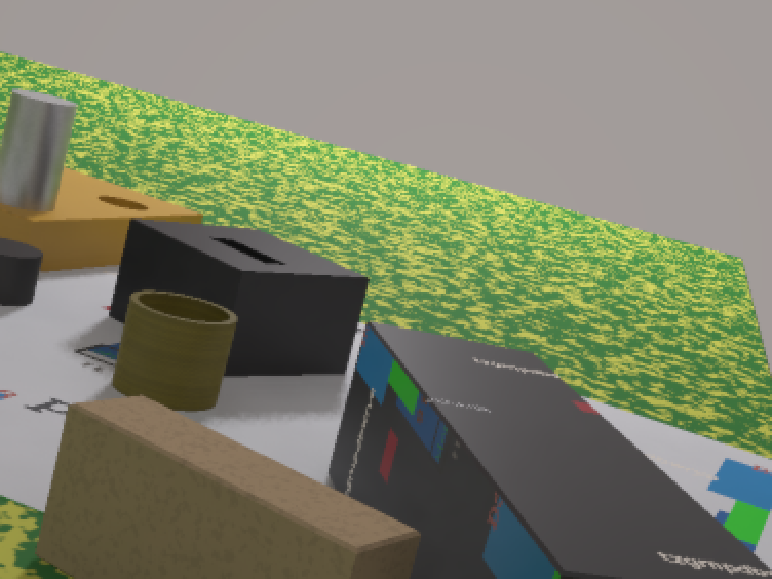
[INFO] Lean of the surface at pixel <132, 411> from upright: 90 deg
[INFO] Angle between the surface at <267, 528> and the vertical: 0 deg
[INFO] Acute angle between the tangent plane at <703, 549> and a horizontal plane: 0 deg
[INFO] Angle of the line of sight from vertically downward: 79 deg
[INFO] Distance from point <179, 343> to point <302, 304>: 7.8cm
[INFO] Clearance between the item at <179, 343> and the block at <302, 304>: 1.7cm
